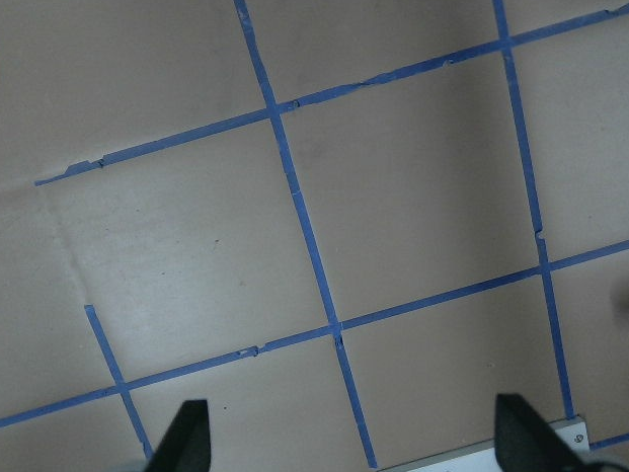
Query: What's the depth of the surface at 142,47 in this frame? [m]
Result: Close to 0.449 meters.
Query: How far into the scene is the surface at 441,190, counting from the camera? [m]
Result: Estimated at 0.491 meters.
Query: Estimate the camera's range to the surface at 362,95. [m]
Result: Roughly 0.467 meters from the viewpoint.
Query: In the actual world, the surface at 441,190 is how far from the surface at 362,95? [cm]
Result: Somewhere around 12.7 centimeters.
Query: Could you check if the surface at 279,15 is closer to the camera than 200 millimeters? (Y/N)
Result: N
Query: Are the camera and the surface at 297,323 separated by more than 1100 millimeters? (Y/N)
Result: N
